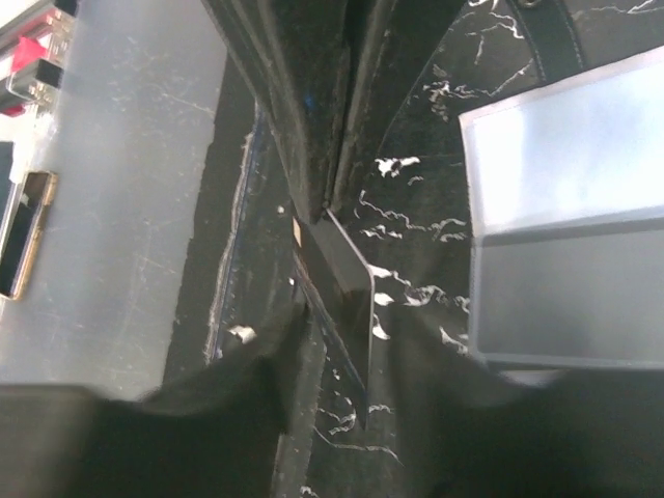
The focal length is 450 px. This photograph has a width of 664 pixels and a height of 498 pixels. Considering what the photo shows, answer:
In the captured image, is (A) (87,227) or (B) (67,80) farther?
(B) (67,80)

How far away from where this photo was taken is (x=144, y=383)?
14.60 inches

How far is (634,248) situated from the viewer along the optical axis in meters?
0.165

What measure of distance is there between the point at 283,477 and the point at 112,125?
0.422 m

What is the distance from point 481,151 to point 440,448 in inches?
6.73

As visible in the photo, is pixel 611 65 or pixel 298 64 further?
pixel 611 65

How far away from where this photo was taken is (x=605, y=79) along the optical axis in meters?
0.183

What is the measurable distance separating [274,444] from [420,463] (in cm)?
3.2

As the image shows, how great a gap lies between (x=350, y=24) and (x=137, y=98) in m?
0.467

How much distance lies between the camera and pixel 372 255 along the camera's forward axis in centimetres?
26.0

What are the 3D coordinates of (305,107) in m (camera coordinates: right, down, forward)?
(-0.005, -0.028, 0.090)

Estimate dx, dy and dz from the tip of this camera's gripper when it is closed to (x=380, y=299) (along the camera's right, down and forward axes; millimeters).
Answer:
(23, 8, 102)

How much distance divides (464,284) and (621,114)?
100 mm

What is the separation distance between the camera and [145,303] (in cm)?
39.2

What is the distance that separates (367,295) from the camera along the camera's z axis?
12.7cm

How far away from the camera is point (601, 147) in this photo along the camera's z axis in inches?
7.11

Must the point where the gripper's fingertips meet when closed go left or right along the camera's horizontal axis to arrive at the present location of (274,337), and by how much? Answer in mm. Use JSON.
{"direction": "left", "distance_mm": 18}

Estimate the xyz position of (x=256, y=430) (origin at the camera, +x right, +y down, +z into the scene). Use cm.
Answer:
(-1.4, 3.3, 8.3)

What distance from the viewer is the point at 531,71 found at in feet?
0.727

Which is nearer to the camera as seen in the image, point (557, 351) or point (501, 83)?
point (557, 351)

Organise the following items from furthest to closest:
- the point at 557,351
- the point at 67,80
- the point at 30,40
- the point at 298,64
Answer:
1. the point at 30,40
2. the point at 67,80
3. the point at 557,351
4. the point at 298,64

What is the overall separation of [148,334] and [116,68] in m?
0.332

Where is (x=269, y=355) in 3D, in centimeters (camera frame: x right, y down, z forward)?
(-1.3, 2.3, 9.7)

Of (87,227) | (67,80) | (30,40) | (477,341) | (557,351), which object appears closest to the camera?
(557,351)

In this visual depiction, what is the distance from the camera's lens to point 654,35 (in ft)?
0.624

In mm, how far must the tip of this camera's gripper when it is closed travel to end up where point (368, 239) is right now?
119

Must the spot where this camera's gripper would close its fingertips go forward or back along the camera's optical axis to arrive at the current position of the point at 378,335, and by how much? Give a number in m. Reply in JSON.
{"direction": "forward", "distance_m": 0.098}
